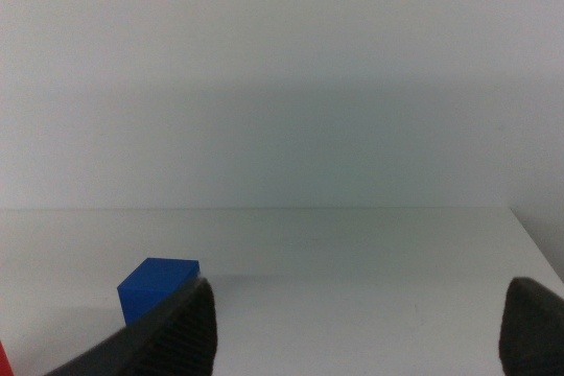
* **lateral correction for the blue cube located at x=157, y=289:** left
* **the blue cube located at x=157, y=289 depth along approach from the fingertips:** 0.23 m
